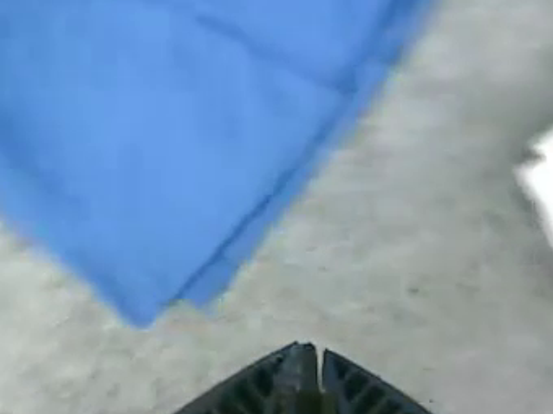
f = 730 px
Please report the distance between the lens and the blue shirt at x=158, y=70. A rough figure will do. The camera is 25 centimeters from the blue shirt at x=158, y=70.
Is point x=295, y=203 at less than 11 centimeters from the camera? no
Say the depth of point x=335, y=294. A rough figure will do. Roughly 26 centimeters from the viewpoint.
How much is the distance from the blue shirt at x=158, y=70 to point x=335, y=294? A rough figure will do. Looks like 9 centimeters.
distance camera point x=384, y=15
A rough figure will do. Roughly 24 centimeters.
the depth at point x=21, y=319? A rough figure will do. Depth: 26 centimeters.
